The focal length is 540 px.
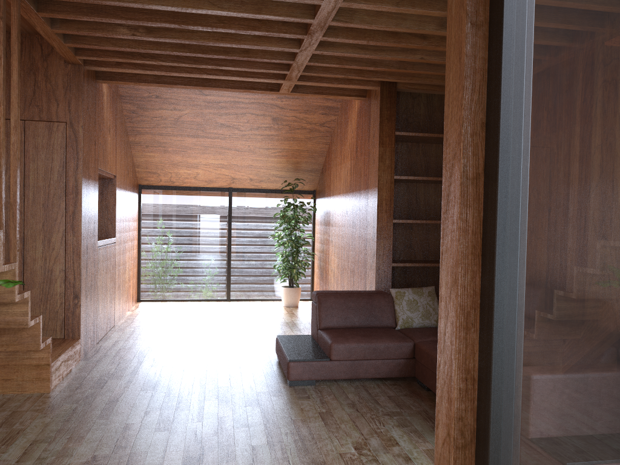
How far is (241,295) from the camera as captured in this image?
742 cm

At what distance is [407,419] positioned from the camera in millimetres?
3113

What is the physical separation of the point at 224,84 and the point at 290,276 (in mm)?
3010

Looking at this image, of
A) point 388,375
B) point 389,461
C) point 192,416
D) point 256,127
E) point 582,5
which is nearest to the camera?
point 582,5

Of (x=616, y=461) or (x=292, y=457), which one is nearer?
(x=616, y=461)

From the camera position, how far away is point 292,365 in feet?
12.0

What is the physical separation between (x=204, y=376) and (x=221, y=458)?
1.37 m

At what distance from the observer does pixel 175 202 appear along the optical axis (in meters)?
7.22

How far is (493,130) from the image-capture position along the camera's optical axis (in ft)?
3.80

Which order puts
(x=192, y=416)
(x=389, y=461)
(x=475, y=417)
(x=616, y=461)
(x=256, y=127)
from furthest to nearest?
(x=256, y=127) > (x=192, y=416) > (x=389, y=461) > (x=475, y=417) > (x=616, y=461)

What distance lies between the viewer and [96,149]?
462 centimetres

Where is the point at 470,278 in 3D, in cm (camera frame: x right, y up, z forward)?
(34, -10, 120)

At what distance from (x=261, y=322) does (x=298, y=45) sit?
324 centimetres

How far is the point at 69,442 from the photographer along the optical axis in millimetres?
2689

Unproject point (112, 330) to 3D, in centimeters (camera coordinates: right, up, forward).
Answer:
(-206, -94, 535)

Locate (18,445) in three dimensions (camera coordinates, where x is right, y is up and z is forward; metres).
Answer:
(-1.48, -1.03, 2.65)

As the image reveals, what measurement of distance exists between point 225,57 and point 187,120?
239 cm

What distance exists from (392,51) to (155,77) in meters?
2.14

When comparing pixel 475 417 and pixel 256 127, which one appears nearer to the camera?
pixel 475 417

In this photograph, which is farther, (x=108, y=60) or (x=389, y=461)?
(x=108, y=60)

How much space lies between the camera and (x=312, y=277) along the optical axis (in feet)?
24.8

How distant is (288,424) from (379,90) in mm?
2874

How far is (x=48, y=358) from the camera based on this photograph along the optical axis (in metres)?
3.43
